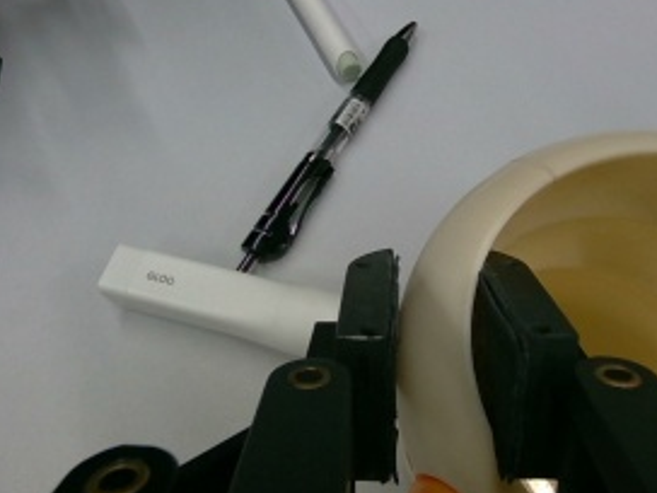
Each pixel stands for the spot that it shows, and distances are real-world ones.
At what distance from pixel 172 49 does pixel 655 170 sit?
240mm

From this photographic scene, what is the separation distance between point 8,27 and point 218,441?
9.62 inches

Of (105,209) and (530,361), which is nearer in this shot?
(530,361)

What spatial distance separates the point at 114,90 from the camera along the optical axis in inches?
10.32

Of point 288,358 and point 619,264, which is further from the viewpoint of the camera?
point 288,358

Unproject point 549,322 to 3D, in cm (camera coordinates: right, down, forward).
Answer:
(3.0, 1.0, 6.9)

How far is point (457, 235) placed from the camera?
83 mm

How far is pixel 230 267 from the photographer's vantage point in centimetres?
21.2

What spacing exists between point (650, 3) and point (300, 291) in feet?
0.756

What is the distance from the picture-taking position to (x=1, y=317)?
8.43 inches

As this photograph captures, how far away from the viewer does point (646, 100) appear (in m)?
0.223

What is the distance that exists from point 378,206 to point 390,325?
140mm

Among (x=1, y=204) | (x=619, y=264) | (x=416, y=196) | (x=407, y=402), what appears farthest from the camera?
(x=1, y=204)

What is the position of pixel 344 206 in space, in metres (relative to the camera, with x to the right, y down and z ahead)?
(0.007, -0.016, 0.217)

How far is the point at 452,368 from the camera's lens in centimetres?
7.4

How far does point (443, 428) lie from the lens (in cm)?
7.2

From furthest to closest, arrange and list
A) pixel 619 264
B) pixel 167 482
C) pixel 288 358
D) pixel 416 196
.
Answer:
1. pixel 416 196
2. pixel 288 358
3. pixel 619 264
4. pixel 167 482

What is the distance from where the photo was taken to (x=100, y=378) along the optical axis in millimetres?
198

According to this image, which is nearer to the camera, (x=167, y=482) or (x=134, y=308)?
(x=167, y=482)

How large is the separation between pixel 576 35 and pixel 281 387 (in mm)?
249

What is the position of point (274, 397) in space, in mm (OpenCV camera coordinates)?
(-7, 19, 66)

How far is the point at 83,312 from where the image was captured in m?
0.210
